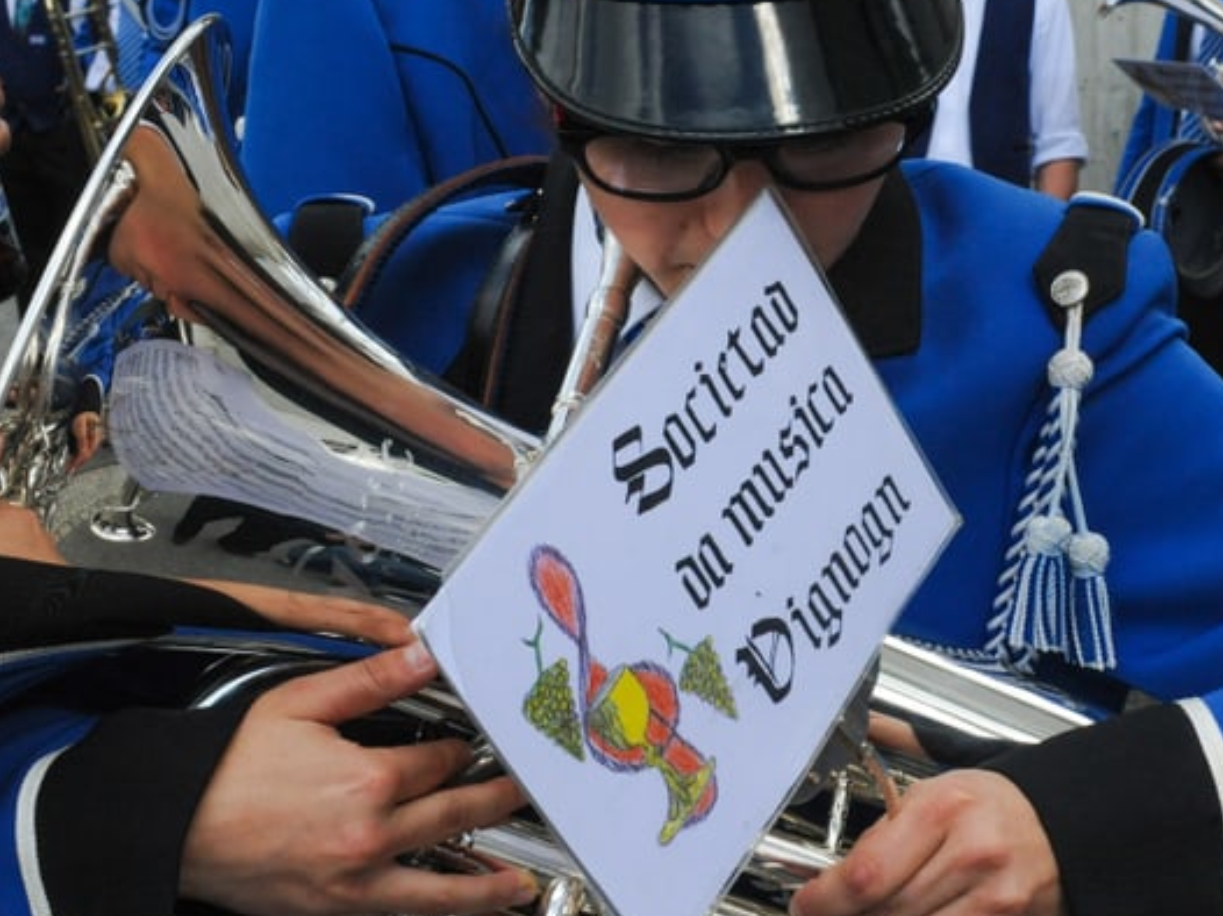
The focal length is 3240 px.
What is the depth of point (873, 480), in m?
1.167
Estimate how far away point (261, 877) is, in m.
1.228
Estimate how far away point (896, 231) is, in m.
1.372
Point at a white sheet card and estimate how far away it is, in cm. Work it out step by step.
Pixel: (696, 584)
Edge pixels: (598, 898), (807, 256)
Apparent size = √((807 - 598)² + (898 - 256)²) = 675 px
Physical size ≈ 22.7 cm
Depth = focal length × physical size / apparent size = 3240 × 22.7 / 675 = 109.0 cm
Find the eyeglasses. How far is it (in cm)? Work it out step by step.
Pixel: (717, 159)
Edge pixels: (582, 163), (903, 149)
Apparent size = √((903 - 582)² + (163 - 149)²) = 321 px
Physical size ≈ 12.4 cm
Depth = focal length × physical size / apparent size = 3240 × 12.4 / 321 = 125.2 cm
